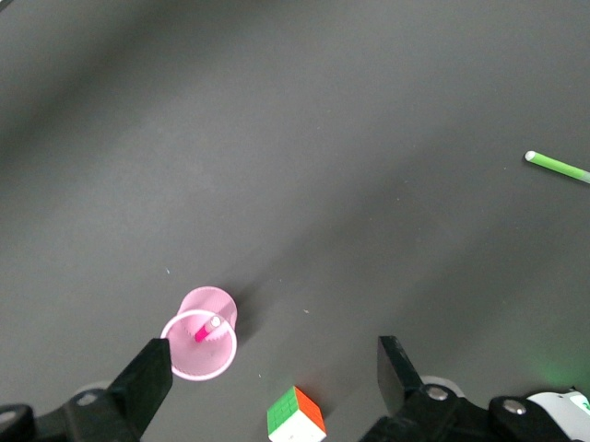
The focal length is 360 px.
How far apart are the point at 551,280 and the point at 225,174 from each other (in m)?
0.548

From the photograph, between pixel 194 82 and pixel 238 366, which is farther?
pixel 238 366

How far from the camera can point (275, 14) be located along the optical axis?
469 millimetres

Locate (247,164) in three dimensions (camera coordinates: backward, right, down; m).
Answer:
(-0.495, -0.070, -0.084)

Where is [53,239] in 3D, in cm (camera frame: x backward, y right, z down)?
(-47.9, -33.1, 2.0)

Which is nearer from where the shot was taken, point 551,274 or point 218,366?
point 218,366

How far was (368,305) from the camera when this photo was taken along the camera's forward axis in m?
0.549

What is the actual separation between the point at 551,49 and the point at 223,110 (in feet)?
1.592

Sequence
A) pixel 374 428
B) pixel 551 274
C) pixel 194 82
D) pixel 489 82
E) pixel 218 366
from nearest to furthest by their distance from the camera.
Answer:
pixel 374 428 < pixel 218 366 < pixel 194 82 < pixel 489 82 < pixel 551 274

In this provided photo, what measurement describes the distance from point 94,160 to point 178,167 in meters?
0.108

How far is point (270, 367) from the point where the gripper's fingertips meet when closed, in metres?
0.412

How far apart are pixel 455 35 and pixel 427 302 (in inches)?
15.57

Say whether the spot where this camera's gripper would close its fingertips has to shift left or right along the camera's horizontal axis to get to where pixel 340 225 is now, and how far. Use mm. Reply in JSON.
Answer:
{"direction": "right", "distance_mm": 73}

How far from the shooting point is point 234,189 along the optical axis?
1.633 feet

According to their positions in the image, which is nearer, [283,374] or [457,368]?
[283,374]

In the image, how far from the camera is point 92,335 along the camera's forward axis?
1.652 ft

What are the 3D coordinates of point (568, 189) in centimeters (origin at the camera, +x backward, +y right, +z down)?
(-55.8, 42.7, -5.6)

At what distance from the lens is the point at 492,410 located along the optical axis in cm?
9.7

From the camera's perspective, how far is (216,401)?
0.541 metres

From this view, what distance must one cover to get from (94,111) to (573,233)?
737mm

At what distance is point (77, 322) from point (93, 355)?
0.054 m

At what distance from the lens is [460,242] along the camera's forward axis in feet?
1.807

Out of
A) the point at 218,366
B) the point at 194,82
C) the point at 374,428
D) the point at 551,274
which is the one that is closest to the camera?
the point at 374,428

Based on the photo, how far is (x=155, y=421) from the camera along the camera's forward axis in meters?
0.532

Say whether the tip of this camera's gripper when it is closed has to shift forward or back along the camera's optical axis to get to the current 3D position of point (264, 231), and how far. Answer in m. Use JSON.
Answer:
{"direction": "forward", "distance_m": 0.348}

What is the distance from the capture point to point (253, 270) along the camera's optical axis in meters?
0.519

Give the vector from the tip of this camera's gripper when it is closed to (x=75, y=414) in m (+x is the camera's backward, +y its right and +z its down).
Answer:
(0.066, -0.051, -0.010)
